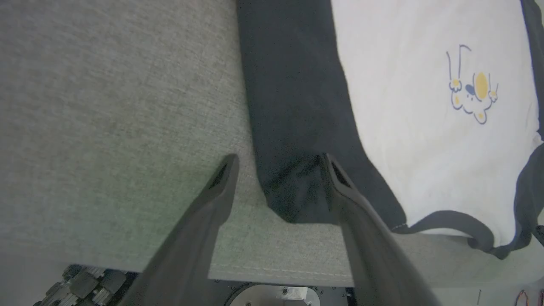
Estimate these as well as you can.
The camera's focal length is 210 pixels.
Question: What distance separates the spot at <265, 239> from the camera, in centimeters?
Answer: 11.9cm

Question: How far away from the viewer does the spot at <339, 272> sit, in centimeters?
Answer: 14.2cm

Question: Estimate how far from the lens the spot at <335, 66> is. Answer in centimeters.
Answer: 11.4cm

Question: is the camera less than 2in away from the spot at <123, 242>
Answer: no

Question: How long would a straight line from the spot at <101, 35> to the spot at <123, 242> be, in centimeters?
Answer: 9.2cm

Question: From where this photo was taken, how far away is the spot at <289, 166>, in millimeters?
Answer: 116mm

